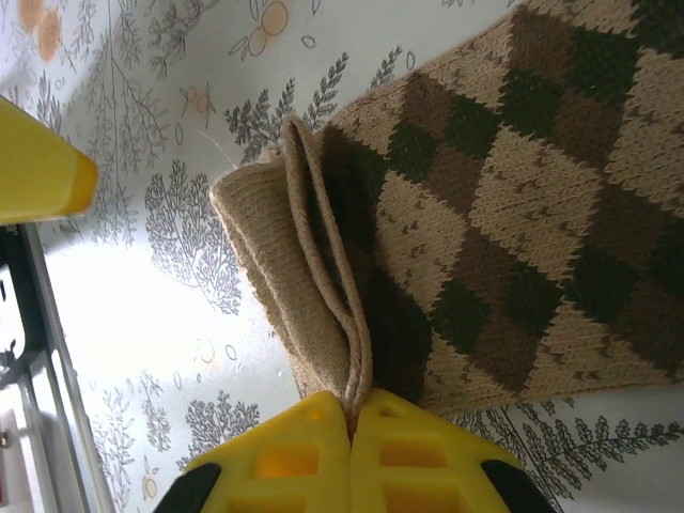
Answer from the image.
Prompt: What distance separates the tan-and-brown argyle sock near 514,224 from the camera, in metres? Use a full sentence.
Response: Looking through the camera, the tan-and-brown argyle sock near 514,224 is about 0.089 metres away.

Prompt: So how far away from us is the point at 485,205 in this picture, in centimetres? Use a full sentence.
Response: From where the picture was taken, the point at 485,205 is about 9.2 centimetres away.

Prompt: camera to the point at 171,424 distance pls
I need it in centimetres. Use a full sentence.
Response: The point at 171,424 sits 17.0 centimetres from the camera.

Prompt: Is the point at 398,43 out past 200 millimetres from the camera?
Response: no

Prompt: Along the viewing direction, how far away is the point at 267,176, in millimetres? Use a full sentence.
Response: In this image, the depth of the point at 267,176 is roughly 96 millimetres.

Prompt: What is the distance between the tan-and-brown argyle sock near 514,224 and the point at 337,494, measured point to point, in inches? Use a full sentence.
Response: Going straight from the tan-and-brown argyle sock near 514,224 to the point at 337,494 covers 2.5 inches.

